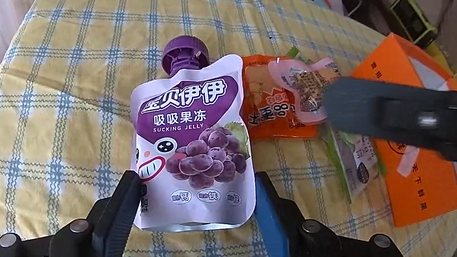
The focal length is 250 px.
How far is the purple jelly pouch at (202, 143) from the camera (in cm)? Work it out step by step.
Physical size: about 6.1 cm
Edges: (133, 148), (248, 140)
Size in pixels = sqrt((248 - 133)^2 + (148 - 140)^2) = 115 px
Distance from the camera = focal length * physical size / size in pixels = 250 * 6.1 / 115 = 13.3 cm
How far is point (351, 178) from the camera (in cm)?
16.0
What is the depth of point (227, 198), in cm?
10.7
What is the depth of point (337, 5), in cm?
70.2
